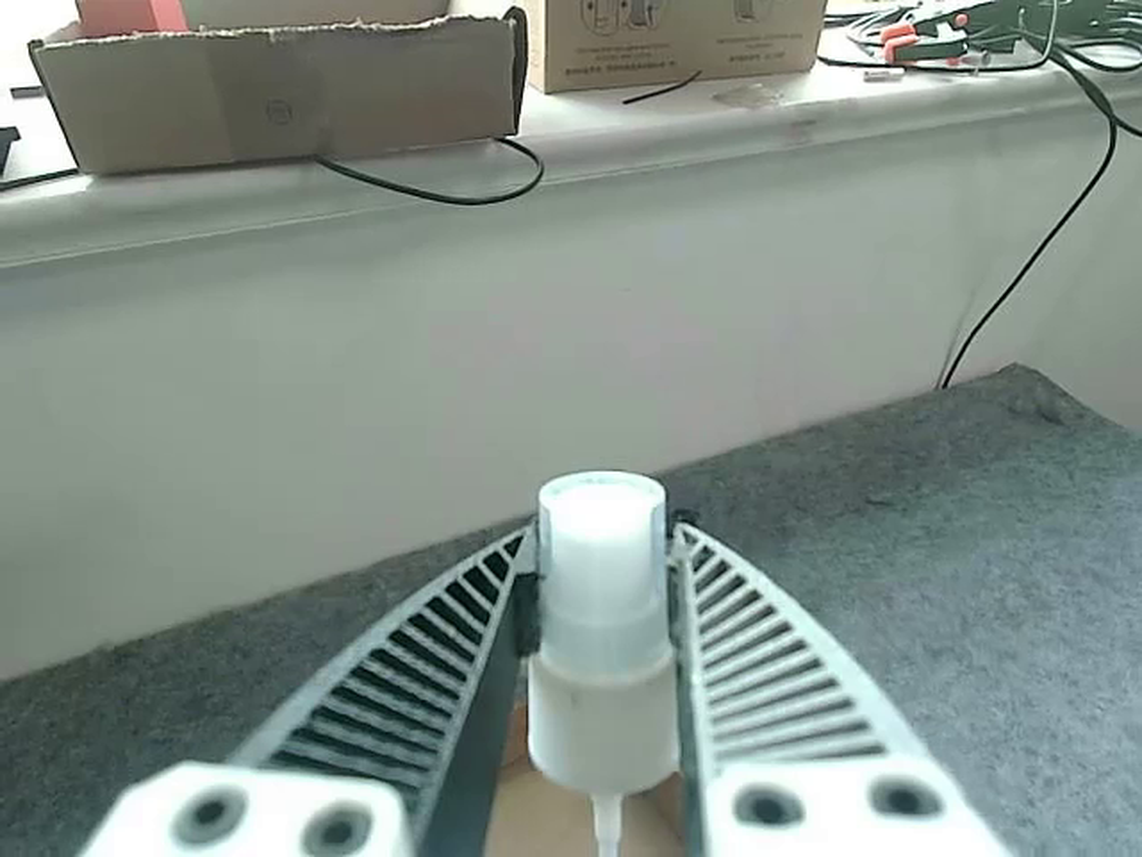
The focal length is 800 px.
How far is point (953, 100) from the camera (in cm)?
51.7
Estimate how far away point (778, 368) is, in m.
0.599
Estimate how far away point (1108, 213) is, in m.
0.681
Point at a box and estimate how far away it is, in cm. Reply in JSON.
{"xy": [339, 90], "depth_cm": 32.6}
